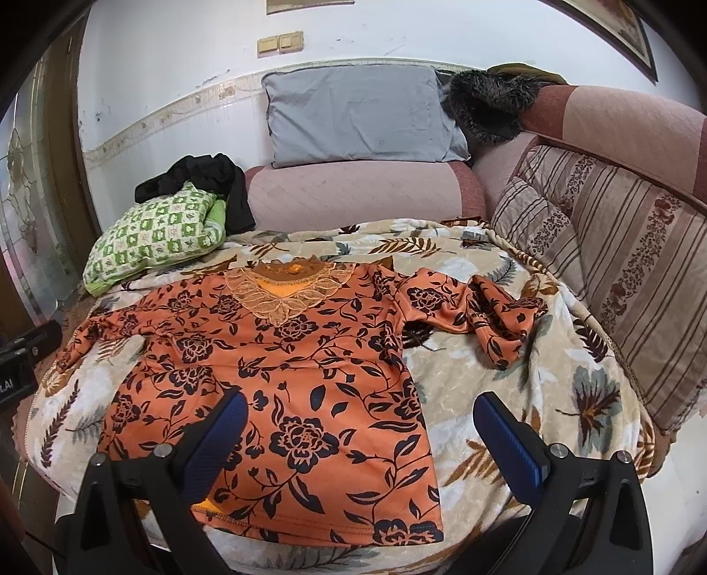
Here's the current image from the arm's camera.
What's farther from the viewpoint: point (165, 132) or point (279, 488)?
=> Point (165, 132)
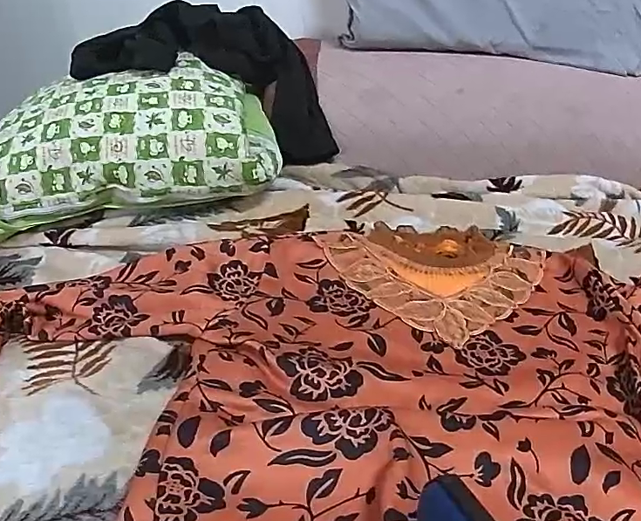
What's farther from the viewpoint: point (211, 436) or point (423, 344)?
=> Point (423, 344)
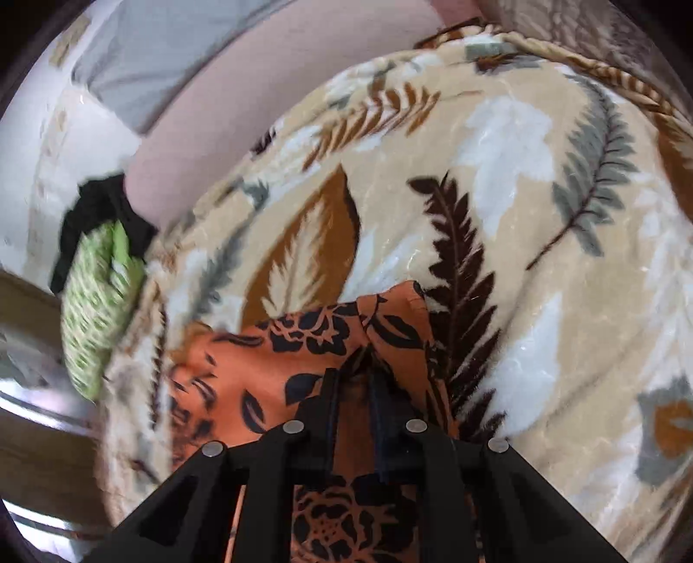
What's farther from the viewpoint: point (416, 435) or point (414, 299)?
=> Point (414, 299)
